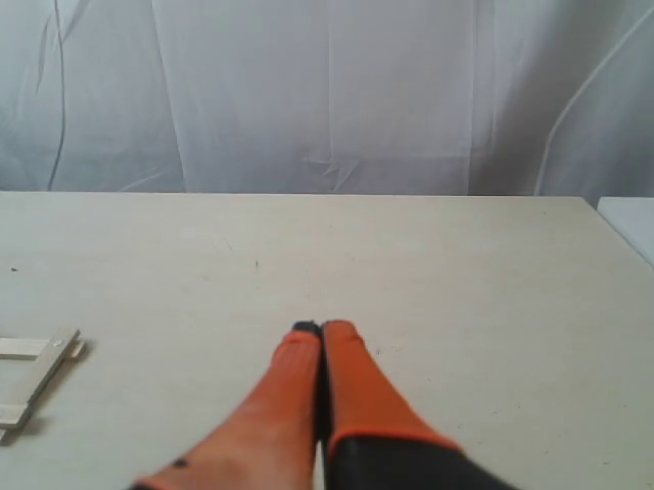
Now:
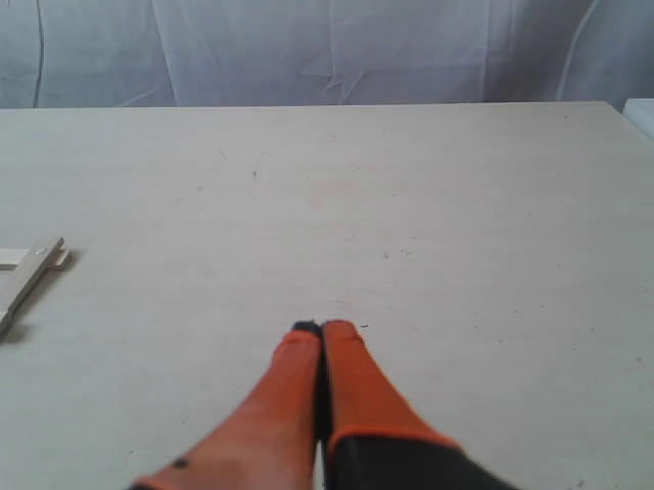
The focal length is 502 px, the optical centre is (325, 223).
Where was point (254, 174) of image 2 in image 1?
[257, 263]
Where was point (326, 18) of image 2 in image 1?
[326, 114]
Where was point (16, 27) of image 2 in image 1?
[40, 112]
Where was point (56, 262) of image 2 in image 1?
[72, 354]
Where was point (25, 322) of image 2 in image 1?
[42, 414]
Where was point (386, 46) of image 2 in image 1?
[380, 139]
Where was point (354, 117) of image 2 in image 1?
[349, 207]
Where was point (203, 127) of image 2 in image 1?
[210, 213]
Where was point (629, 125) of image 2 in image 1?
[604, 223]
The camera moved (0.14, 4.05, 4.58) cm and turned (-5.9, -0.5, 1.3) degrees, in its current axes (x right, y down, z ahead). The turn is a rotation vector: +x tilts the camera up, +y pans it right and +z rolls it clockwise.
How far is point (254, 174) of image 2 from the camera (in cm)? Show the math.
Match in image 1: (257, 263)
Lens distortion: small
Without the rotation = (257, 263) rotated by (5.9, 0.5, -1.3) degrees = (262, 213)
Disparity in y = 213 - 174 = 39 px
Pixels from centre = 213 - 223 = -10 px
Depth = (focal length * move down - pixels from centre * move ahead) / disparity = (502 * 4.05 - (-10) * 4.58) / 39 = (2033.1 - (-45.8)) / 39 = 2078.9 / 39 = 53.3 cm
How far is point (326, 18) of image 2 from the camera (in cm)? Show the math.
Match in image 1: (326, 114)
Lens distortion: small
Without the rotation = (326, 114) rotated by (5.9, 0.5, -1.3) degrees = (327, 58)
Disparity in y = 58 - 18 = 40 px
Pixels from centre = 58 - 223 = -165 px
Depth = (focal length * move down - pixels from centre * move ahead) / disparity = (502 * 4.05 - (-165) * 4.58) / 40 = (2033.1 - (-755.7)) / 40 = 2788.8 / 40 = 69.7 cm
